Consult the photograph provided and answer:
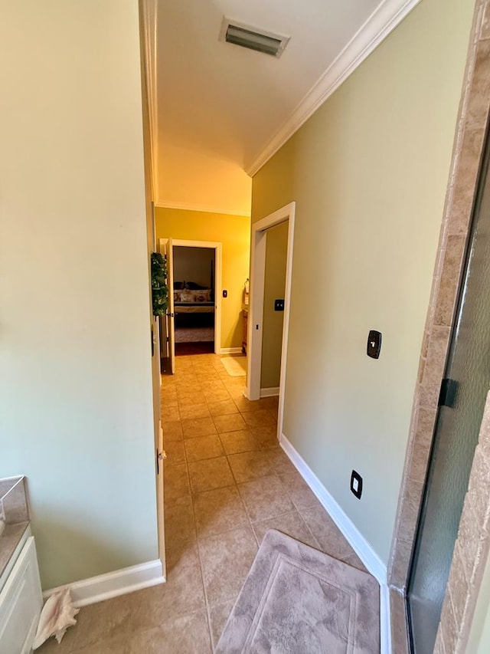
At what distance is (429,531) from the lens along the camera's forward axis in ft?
3.77

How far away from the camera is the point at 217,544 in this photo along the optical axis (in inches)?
60.8

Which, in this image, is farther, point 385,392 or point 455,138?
point 385,392

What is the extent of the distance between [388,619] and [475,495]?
116 centimetres

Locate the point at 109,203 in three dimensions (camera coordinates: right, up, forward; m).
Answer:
(-0.50, 0.45, 1.00)

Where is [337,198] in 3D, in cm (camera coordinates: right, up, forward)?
(55, 76, 163)

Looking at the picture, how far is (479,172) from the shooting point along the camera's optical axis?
0.92 m

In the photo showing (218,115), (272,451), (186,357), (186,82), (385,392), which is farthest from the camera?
(186,357)

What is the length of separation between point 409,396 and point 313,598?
1.05m

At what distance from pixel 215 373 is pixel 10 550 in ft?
10.7

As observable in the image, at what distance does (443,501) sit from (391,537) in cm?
41

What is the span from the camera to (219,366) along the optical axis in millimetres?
4527

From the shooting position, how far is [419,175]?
1117mm

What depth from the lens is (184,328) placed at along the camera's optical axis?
6504 millimetres

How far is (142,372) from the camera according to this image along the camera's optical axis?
1.15 metres

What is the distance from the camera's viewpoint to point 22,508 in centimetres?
111

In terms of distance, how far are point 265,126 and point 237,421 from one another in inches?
105

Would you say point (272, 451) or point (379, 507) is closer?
point (379, 507)

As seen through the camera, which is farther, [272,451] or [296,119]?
[272,451]

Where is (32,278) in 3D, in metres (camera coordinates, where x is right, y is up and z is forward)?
(-0.76, 0.17, 0.98)

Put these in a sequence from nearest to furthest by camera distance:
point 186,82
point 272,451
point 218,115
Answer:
point 186,82
point 218,115
point 272,451

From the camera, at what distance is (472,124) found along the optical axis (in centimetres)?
92

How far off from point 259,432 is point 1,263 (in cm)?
236
